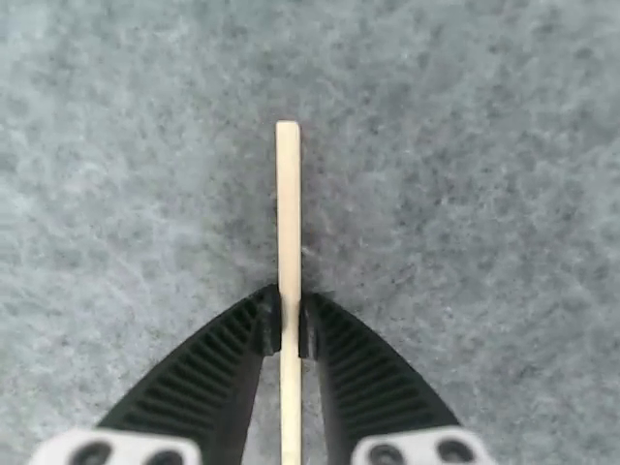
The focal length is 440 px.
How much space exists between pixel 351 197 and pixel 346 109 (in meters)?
0.023

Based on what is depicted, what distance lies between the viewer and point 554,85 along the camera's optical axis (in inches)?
4.18

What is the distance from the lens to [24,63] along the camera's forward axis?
0.406 ft

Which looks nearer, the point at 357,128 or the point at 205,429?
the point at 205,429

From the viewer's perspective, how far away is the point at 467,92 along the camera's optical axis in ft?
0.352

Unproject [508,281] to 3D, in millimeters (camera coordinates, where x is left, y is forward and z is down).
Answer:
(-54, 118, 14)

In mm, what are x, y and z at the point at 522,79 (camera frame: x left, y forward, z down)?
(-52, 106, -36)

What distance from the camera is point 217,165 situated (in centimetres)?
12.5

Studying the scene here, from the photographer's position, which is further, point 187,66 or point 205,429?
point 187,66

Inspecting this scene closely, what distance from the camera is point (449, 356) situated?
127 millimetres

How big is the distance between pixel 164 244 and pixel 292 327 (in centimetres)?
4.6

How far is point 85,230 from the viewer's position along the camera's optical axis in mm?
135

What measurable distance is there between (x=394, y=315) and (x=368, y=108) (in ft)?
0.192

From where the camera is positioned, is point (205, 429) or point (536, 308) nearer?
point (205, 429)

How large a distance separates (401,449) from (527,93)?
86 mm

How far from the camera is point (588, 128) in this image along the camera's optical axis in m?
0.108

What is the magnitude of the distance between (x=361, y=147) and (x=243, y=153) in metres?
0.033

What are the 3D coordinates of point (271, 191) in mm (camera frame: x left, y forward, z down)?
(10, 125, -11)

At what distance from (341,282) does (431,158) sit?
0.043m

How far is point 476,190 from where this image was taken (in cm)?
11.3

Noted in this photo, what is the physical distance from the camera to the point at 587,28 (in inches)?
3.98
